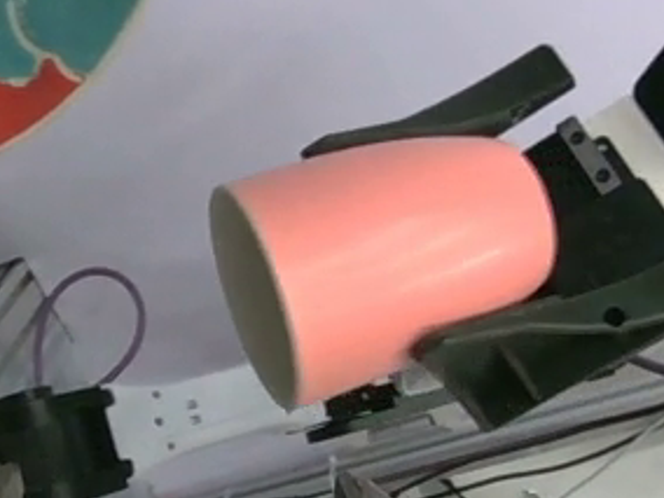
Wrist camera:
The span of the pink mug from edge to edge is 0.07 meters.
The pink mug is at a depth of 0.32 meters.
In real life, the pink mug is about 0.11 meters long.
